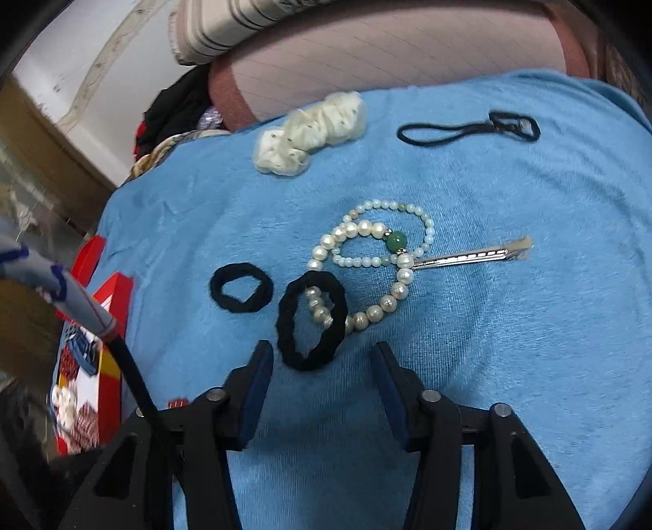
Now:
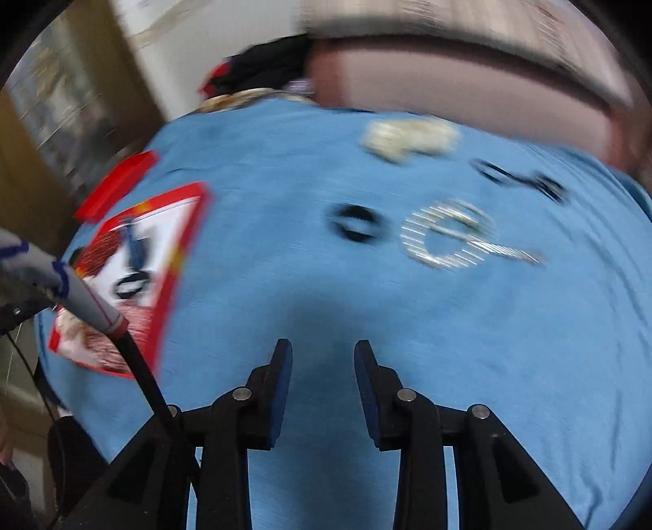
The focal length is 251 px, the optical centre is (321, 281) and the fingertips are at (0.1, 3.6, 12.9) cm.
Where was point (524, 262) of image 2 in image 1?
[492, 262]
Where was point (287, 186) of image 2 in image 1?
[185, 251]
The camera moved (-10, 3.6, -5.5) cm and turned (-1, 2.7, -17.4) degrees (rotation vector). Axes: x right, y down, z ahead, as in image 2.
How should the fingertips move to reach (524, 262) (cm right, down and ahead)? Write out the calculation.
In image 1: (492, 262)
Lens distortion: too large to triangulate
Estimated depth ≈ 18.1 cm
Right of the camera ≈ 19.4 cm
Down from the camera ≈ -1.8 cm
Offset = (right, down, depth) − fingertips = (19.4, -1.8, 18.1) − (0.1, 3.6, 12.9) = (19.3, -5.4, 5.2) cm
Between the fingers? no
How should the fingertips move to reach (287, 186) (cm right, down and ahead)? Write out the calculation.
In image 1: (185, 251)
Lens distortion: too large to triangulate
Estimated depth ≈ 29.0 cm
Right of the camera ≈ -4.2 cm
Down from the camera ≈ -11.6 cm
Offset = (right, down, depth) − fingertips = (-4.2, -11.6, 29.0) − (0.1, 3.6, 12.9) = (-4.3, -15.2, 16.1) cm
Between the fingers? no
